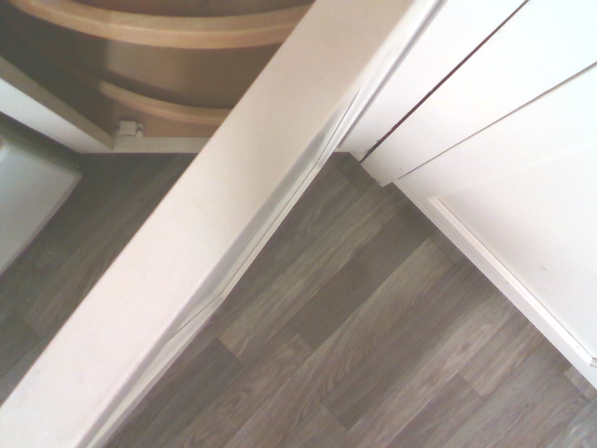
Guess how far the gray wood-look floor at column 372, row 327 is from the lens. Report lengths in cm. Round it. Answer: About 91 cm
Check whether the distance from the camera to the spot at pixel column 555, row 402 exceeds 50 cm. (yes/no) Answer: Yes
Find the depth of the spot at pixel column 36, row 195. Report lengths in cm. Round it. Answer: About 74 cm
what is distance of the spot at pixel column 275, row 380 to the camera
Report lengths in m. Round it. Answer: About 0.90 m
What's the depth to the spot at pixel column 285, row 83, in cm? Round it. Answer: About 14 cm
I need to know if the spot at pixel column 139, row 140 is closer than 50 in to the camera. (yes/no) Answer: Yes
